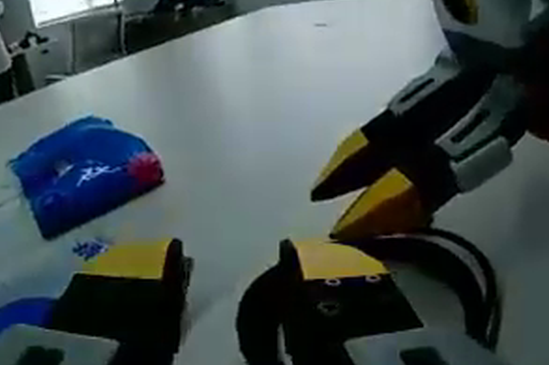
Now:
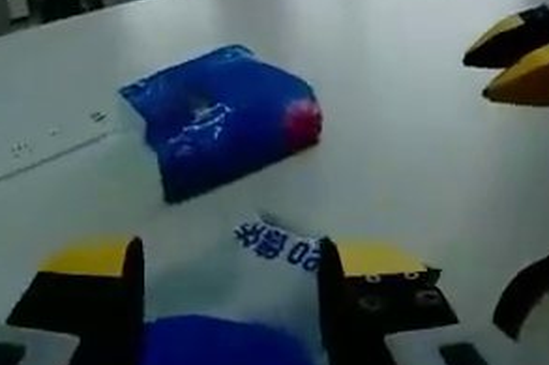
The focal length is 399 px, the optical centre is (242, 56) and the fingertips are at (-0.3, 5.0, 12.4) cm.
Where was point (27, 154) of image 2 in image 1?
out of view
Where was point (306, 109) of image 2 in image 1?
[145, 159]
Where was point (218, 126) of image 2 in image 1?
[76, 179]
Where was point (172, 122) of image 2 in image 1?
[43, 180]
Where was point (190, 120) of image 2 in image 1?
[55, 178]
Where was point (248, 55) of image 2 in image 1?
[97, 123]
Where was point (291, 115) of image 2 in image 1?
[133, 164]
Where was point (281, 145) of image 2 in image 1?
[130, 188]
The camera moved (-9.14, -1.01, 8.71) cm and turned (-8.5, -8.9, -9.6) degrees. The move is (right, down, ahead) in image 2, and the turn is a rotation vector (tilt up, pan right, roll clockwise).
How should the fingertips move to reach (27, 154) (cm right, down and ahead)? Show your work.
In image 1: out of view, so can't triangulate
Depth by eye ≈ 30.2 cm
Right of the camera ≈ -18.7 cm
Down from the camera ≈ 8.5 cm
From the fingertips = (right, down, depth) - fingertips = (-18.7, 8.5, 30.2) - (-0.3, 5.0, 12.4) = (-18.4, 3.5, 17.8) cm
Is that point where the fingertips would close? no
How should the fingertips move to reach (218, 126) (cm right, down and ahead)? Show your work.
In image 1: (76, 179)
Lens distortion: too large to triangulate
Depth by eye ≈ 26.4 cm
Right of the camera = (x - centre x) * depth / focal length = (218 - 242) * 26.4 / 399 = -1.6 cm
Down from the camera = (y - centre y) * depth / focal length = (126 - 56) * 26.4 / 399 = 4.6 cm
From the fingertips = (right, down, depth) - fingertips = (-1.6, 4.6, 26.4) - (-0.3, 5.0, 12.4) = (-1.3, -0.4, 14.0) cm
Is that point where the fingertips would close? no
